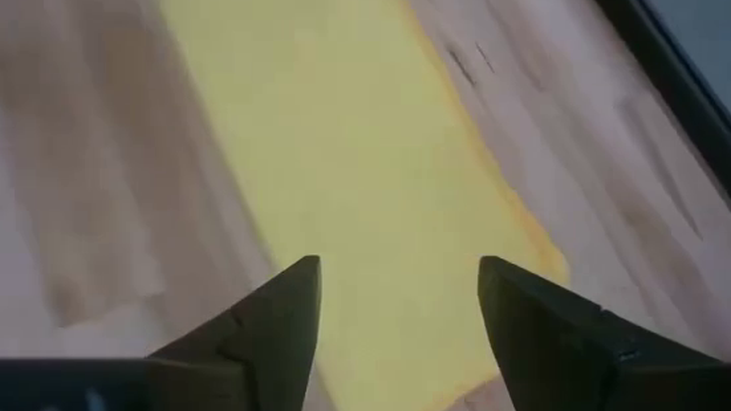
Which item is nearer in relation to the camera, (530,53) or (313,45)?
(313,45)

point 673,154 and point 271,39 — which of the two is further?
point 673,154

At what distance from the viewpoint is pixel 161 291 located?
19.8cm

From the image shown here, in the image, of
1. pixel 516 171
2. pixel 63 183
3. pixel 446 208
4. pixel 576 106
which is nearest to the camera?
pixel 63 183

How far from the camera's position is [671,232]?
283 mm

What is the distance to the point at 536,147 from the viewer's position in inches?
10.90

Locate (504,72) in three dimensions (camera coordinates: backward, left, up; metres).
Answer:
(-0.291, -0.094, 0.090)

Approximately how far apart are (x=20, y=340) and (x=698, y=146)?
1.381 ft

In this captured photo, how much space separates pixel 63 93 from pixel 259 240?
0.126 metres

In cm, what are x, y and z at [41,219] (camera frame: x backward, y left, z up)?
(-19.4, 14.9, -0.6)

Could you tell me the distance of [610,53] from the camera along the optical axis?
322 millimetres

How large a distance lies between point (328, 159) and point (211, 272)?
8.5 cm

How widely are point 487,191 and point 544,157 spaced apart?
5.1 centimetres

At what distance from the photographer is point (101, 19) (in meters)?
0.232

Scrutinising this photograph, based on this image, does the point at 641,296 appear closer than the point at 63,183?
No

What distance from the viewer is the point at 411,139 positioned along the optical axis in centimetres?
25.5

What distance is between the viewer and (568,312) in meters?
0.073

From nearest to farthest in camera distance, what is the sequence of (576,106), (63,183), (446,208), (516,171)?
(63,183) → (446,208) → (516,171) → (576,106)

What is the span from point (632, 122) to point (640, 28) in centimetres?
7.7

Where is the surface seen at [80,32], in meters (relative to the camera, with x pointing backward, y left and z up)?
(-0.227, 0.155, 0.094)

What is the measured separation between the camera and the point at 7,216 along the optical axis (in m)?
0.191

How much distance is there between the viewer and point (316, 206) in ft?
0.748

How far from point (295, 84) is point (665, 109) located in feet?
0.891
